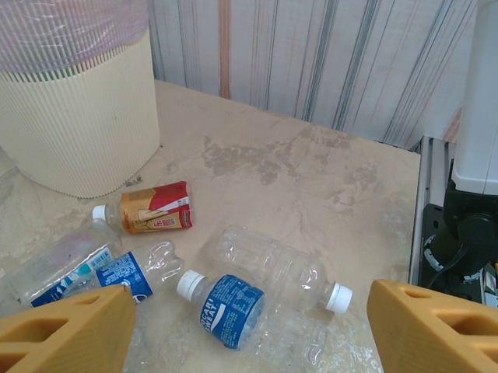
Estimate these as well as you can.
Can you tell whether the white-capped bottle at pixel 289,275 is broader than 40 millimetres? Return a boolean.
True
What would a ruler say the white-capped bottle at pixel 289,275 is, lengthwise (mm)?
158 millimetres.
